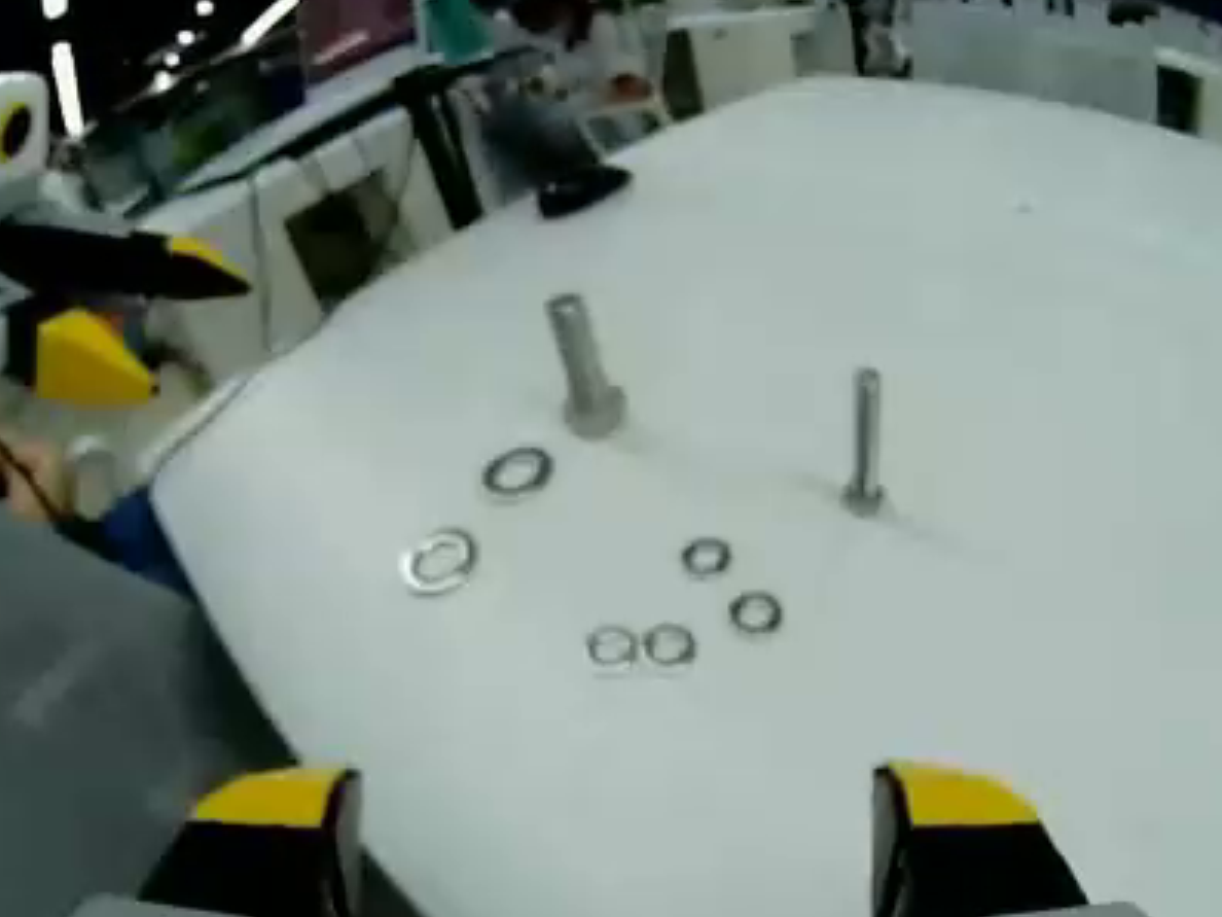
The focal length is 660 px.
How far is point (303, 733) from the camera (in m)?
0.224
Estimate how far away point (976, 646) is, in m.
0.185
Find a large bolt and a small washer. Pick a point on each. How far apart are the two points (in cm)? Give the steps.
Large bolt: pixel (590, 412), depth ≈ 31.2 cm
Small washer: pixel (439, 563), depth ≈ 27.6 cm
Difference across the image ≈ 9.5 cm
Depth difference = 31.2 − 27.6 = 3.6 cm
Straight-line distance = √(difference across the image² + depth difference²) = √(9.5² + 3.6²) = 10.2 cm
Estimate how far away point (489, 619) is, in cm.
24.7
